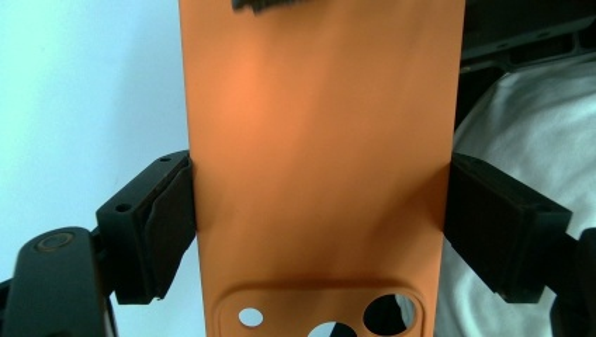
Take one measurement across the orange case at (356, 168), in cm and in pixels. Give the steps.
True span ≈ 6.7 cm
Edge pixels: (194, 168), (447, 168)
Apparent span = 447 - 194 = 253 px
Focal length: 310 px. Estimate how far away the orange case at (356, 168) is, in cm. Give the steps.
Depth = focal length × true span / apparent span = 310 × 6.7 / 253 = 8.2 cm
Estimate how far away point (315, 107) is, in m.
0.076
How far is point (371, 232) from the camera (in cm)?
8.4
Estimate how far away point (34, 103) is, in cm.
19.1
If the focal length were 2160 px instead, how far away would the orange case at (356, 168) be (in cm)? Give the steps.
Depth = focal length × true span / apparent span = 2160 × 6.7 / 253 = 57.2 cm
